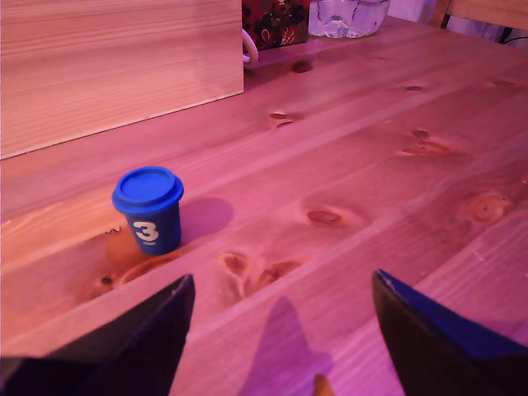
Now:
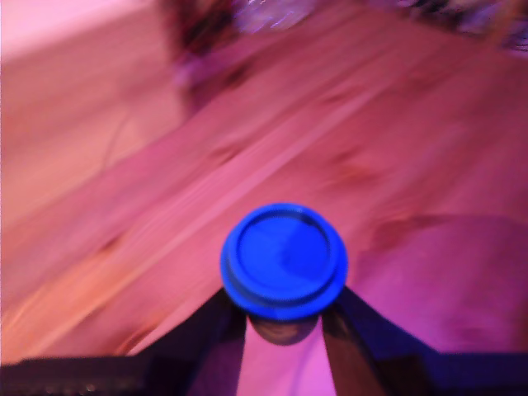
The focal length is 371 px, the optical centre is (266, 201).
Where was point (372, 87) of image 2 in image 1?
[452, 84]
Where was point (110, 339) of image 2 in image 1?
[117, 262]
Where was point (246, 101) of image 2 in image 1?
[311, 82]
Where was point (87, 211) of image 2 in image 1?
[126, 147]
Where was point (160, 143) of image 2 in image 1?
[215, 103]
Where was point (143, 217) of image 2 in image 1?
[184, 158]
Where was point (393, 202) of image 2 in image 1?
[483, 180]
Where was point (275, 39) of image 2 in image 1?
[346, 43]
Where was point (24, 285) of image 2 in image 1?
[38, 198]
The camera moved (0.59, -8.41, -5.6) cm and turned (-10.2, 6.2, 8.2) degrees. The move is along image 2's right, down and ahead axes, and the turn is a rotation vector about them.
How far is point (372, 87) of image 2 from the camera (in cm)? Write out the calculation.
Same point in image 1: (452, 84)
Lens distortion: small
Corrected for the turn = (452, 84) rotated by (10.2, -6.2, -8.2) degrees = (393, -10)
Parallax in y = -10 − 87 = -97 px
Pixels from centre = -10 − 201 = -211 px
Depth = (focal length × move down − pixels from centre × move ahead) ÷ parallax = (371 × (-8.41) − (-211) × (-5.6)) ÷ (-97) = (-3120.11 − 1181.6) ÷ (-97) = -4301.71 ÷ (-97) = 44.3 cm
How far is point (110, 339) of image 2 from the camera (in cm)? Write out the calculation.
Same point in image 1: (117, 262)
Lens distortion: small
Corrected for the turn = (117, 262) rotated by (10.2, -6.2, -8.2) degrees = (78, 221)
Parallax in y = 221 − 339 = -118 px
Pixels from centre = 221 − 201 = 20 px
Depth = (focal length × move down − pixels from centre × move ahead) ÷ parallax = (371 × (-8.41) − 20 × (-5.6)) ÷ (-118) = (-3120.11 − (-112)) ÷ (-118) = -3008.11 ÷ (-118) = 25.5 cm
